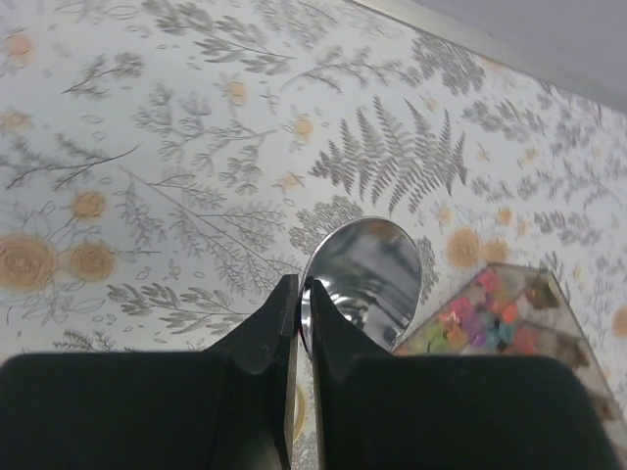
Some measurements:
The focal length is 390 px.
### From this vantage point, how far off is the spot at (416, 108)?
33.7 cm

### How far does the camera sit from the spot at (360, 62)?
31.5 cm

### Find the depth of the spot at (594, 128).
41.1 cm

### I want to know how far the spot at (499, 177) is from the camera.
37.4 cm

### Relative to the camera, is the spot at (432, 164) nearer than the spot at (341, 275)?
nope

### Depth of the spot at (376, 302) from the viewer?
15.8 cm

